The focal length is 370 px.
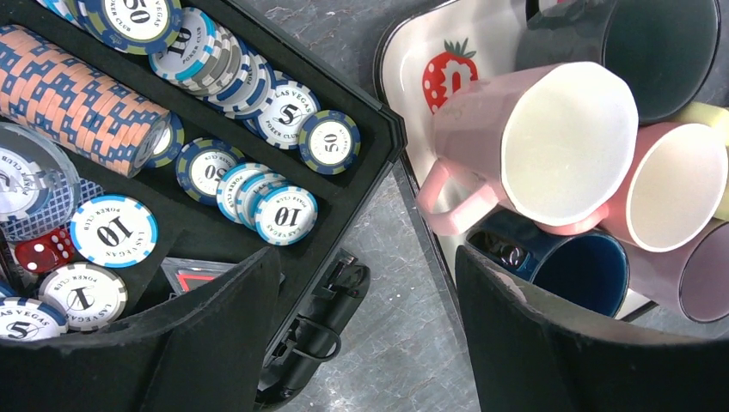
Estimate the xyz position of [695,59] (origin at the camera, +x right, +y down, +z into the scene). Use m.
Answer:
(0.213, -0.097, 0.241)

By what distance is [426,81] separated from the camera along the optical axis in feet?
0.896

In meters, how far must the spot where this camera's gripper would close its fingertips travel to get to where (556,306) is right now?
0.078

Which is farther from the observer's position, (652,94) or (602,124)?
(652,94)

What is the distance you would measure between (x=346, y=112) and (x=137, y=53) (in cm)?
11.0

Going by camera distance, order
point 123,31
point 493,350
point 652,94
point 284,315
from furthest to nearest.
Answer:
point 652,94 > point 284,315 > point 123,31 > point 493,350

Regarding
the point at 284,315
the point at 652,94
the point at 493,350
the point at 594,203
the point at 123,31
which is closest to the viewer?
the point at 493,350

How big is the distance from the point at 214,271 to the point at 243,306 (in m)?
0.130

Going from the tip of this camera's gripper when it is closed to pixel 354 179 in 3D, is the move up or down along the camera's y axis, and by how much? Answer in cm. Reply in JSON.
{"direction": "up", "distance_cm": 3.5}

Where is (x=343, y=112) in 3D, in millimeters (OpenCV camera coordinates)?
(-16, -58, 227)

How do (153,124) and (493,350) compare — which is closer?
(493,350)

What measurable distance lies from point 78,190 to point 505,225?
0.250m

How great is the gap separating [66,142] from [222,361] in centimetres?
14.6

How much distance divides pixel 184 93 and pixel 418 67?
0.516 feet

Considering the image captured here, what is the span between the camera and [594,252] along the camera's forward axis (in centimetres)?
27.1

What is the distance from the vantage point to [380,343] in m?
0.325

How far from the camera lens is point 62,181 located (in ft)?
0.598

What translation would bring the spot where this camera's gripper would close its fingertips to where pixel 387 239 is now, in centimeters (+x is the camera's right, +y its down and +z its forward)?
(1.6, 0.7, 15.2)

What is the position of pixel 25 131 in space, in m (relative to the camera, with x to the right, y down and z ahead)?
(-0.160, -0.035, 0.170)

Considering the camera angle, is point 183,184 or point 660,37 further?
point 660,37

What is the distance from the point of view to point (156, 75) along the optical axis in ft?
0.620

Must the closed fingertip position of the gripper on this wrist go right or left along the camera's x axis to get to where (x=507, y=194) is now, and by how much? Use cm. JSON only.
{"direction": "right", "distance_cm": 7.2}

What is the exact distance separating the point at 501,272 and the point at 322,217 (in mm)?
141

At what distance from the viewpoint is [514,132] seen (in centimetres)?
18.4

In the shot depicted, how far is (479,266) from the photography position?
0.117 m

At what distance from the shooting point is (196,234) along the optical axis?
211 millimetres

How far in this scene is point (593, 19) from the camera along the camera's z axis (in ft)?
0.723
